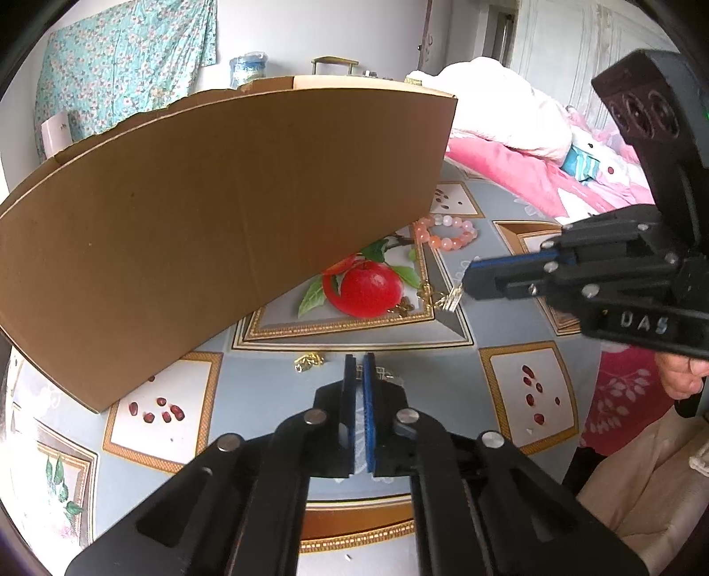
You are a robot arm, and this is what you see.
Euclidean distance the spot at [193, 222] to the spot at [317, 293] (mm)	86
camera-nearest of the gold trinket @ [308, 361] and the spot at [131, 223]	spot at [131, 223]
the spot at [315, 253] compared to the spot at [291, 217], nearer	spot at [291, 217]
estimated depth of the spot at [193, 222] (mm)	85
more remote of the spot at [256, 206] and the spot at [303, 446]	spot at [256, 206]
